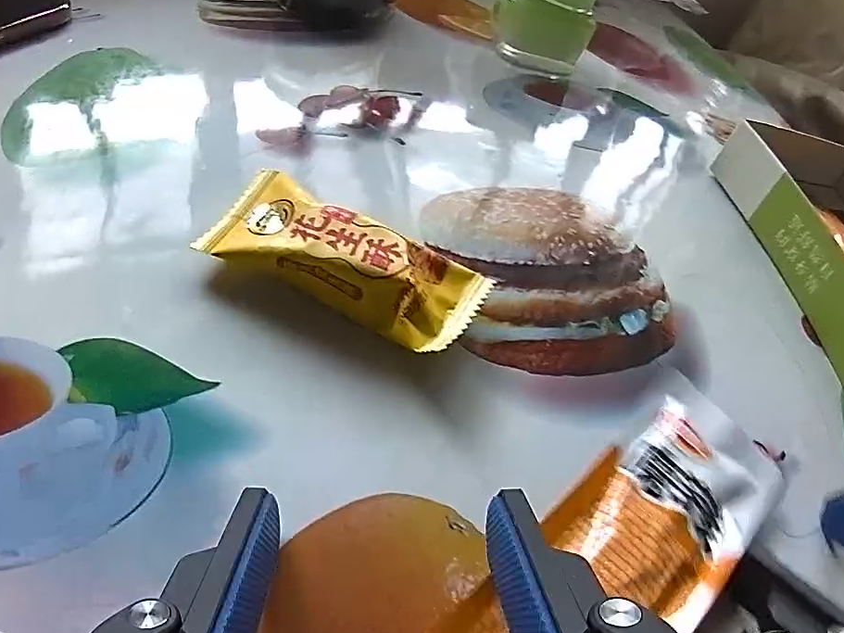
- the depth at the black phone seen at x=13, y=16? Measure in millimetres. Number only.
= 219
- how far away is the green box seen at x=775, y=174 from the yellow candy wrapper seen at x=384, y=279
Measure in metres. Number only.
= 0.203
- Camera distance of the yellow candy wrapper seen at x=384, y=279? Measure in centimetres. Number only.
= 14.8
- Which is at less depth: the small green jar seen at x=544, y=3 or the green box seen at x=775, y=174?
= green box
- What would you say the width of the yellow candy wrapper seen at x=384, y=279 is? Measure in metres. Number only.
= 0.027
